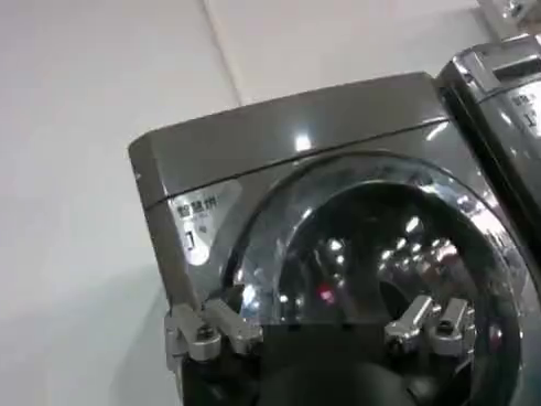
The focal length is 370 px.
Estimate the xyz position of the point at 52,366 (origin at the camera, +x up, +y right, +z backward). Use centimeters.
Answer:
(-50.6, -67.1, -116.8)

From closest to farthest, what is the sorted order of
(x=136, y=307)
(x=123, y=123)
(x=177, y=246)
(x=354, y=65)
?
1. (x=177, y=246)
2. (x=136, y=307)
3. (x=123, y=123)
4. (x=354, y=65)

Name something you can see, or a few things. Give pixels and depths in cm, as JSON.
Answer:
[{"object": "door", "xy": [375, 265], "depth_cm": 65.9}]

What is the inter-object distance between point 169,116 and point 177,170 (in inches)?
40.09

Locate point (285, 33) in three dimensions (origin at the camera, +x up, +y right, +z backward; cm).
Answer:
(85.4, 8.2, -184.5)

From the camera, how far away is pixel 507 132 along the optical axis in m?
0.759

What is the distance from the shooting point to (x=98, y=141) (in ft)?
4.859

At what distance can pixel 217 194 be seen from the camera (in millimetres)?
622

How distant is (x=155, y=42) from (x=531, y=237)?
5.437 feet

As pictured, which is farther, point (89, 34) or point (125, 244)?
point (89, 34)

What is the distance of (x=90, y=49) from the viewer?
1.640 metres

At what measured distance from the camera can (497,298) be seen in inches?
24.08

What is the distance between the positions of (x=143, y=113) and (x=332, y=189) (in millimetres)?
1184

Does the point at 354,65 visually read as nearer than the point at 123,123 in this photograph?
No

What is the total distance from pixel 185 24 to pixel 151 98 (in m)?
0.453

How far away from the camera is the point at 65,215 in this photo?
1.353m

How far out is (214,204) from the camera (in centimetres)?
61.5

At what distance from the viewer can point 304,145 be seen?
67.8 centimetres
